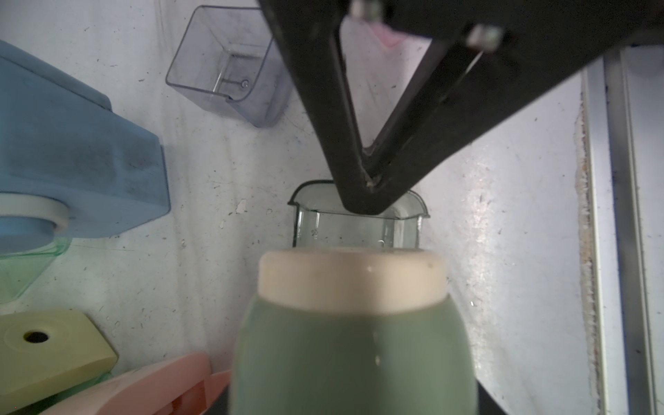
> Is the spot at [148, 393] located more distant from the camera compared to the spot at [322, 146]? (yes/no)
Yes
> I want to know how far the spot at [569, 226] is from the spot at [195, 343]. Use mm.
200 mm
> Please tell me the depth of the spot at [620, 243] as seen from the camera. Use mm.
109 mm
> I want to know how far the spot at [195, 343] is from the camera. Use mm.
128 mm
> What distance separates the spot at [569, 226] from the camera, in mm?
113 mm
